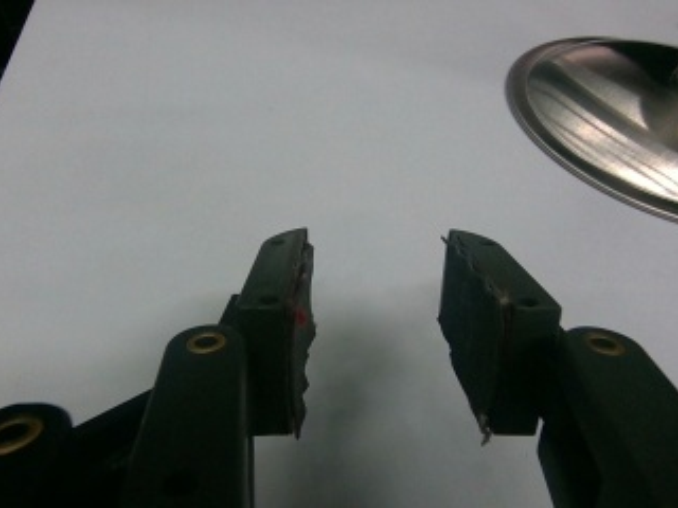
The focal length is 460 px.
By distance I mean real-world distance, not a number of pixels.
Please estimate how far point (350,187) lies from point (577,168).
9.1 cm
Please estimate how far point (503,216) lies from point (490,204).
0.7 cm
Please estimate how far point (547,81) lies from point (164,214).
18.5 cm
How far back from the lens is point (350,187)?
17.3 cm
Compared to point (401,261), how much farther from the lens is point (547,81)?
6.8 cm
From where this photo was taken, how far away is point (490,204)?
17.2 cm
Depth reading at point (503,216)?
16.8 cm
